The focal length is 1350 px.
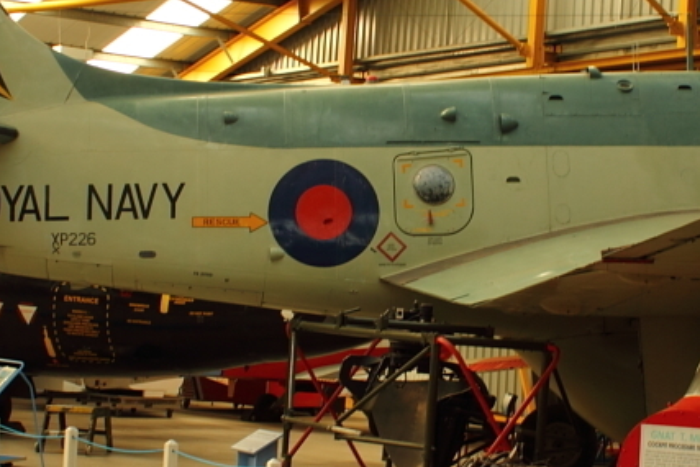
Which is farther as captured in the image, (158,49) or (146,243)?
(158,49)

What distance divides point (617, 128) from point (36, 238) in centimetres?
484

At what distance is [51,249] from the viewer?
11.3 m

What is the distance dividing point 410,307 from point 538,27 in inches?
496

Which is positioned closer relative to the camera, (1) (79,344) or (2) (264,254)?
(2) (264,254)

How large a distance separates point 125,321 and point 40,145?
4.83 m

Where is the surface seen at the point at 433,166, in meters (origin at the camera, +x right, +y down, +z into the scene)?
(0.69, -0.55, 11.07)

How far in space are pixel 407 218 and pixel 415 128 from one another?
2.49 ft

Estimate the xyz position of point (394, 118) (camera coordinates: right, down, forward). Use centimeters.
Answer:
(37, -95, 1124)

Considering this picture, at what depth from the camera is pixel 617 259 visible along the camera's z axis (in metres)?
8.62

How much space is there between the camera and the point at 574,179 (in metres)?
10.9

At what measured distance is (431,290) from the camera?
421 inches

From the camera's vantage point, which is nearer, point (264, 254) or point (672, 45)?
point (264, 254)

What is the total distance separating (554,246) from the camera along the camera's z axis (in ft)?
34.9

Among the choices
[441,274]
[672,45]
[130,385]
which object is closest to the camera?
[441,274]

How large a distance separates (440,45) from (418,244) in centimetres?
1489

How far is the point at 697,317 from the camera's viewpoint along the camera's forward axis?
33.8 ft

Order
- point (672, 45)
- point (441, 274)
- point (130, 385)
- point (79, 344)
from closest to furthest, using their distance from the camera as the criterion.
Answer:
point (441, 274) < point (79, 344) < point (672, 45) < point (130, 385)

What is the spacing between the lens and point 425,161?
11.1 m

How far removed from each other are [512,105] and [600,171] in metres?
0.92

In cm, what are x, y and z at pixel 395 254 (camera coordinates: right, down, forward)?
(38, 17, 1107)

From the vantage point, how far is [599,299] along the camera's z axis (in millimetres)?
10081

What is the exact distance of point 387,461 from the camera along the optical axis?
37.0 ft
